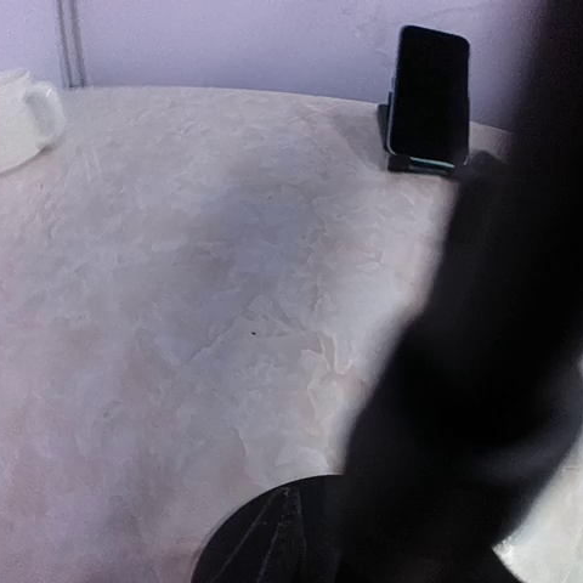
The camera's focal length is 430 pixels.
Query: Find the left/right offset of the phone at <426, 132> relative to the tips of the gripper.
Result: Right 6.1 centimetres
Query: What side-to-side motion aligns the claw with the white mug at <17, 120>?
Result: Left 32.4 centimetres
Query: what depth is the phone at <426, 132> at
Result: 35.1 centimetres
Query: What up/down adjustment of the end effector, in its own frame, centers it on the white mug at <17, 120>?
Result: Up 10.4 centimetres
